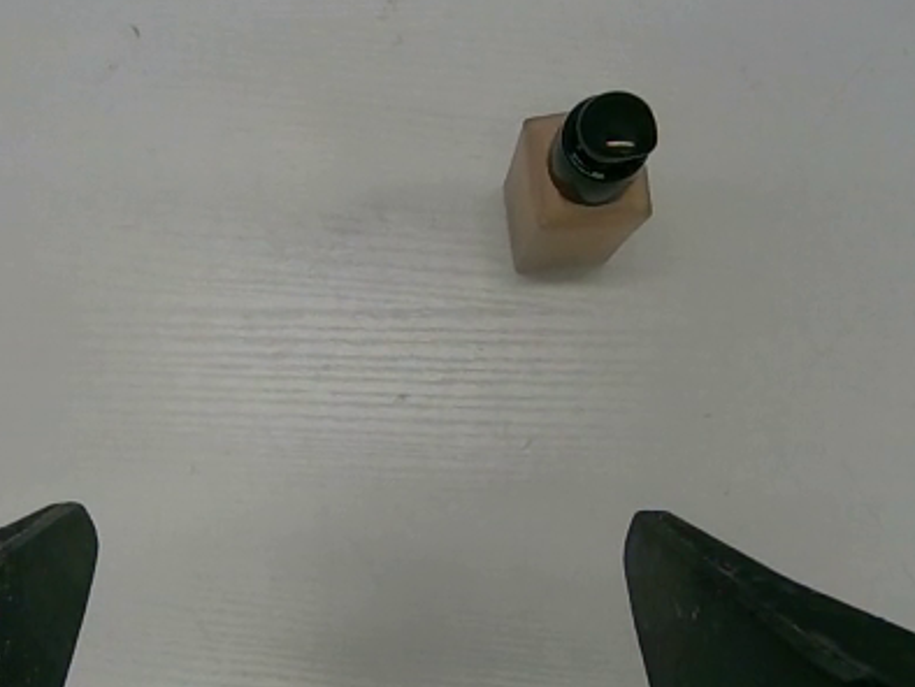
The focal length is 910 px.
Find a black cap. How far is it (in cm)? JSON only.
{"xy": [604, 140], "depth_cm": 21.1}
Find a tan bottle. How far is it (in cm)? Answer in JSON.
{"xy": [574, 182], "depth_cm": 22.6}
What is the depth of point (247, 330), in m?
0.31
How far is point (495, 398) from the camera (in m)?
0.30
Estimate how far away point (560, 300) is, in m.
0.30
